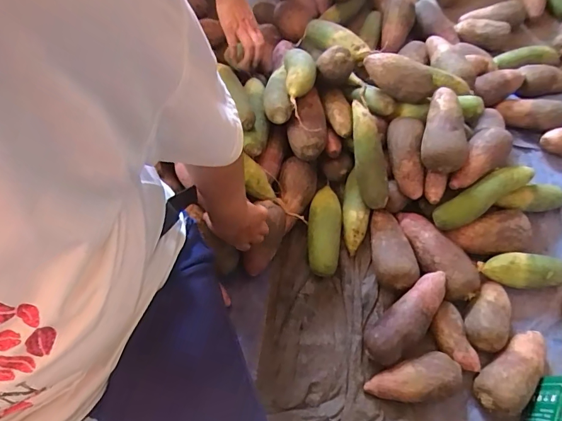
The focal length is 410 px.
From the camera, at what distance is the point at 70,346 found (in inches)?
9.98

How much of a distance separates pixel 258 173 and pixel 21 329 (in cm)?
56.5

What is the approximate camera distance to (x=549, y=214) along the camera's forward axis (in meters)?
0.88

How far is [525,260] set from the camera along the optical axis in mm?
767

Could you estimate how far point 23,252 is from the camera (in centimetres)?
20.4

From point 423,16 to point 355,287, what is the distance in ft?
2.47

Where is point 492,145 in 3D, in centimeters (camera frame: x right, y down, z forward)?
(40.6, -12.4, 79.0)

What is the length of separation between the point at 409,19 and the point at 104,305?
3.457 ft

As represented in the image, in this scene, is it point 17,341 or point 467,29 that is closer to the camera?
point 17,341

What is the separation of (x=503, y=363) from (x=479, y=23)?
84.7 cm

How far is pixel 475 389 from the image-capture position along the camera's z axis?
2.266 ft

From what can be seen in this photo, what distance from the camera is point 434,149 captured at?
0.74 meters

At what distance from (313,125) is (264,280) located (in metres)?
0.31

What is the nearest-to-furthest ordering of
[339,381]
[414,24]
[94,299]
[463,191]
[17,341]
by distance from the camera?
1. [17,341]
2. [94,299]
3. [339,381]
4. [463,191]
5. [414,24]

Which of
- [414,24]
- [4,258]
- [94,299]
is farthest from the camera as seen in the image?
[414,24]

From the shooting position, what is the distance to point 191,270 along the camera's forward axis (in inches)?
17.15

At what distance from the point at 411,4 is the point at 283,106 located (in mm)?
529

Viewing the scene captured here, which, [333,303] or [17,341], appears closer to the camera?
[17,341]

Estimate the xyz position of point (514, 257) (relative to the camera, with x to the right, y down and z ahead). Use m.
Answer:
(0.439, 0.088, 0.772)

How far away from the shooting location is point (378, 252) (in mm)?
779

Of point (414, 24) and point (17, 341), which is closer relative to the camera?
point (17, 341)

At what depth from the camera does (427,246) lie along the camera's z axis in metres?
0.78

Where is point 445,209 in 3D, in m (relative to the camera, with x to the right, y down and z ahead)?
(0.316, -0.002, 0.790)
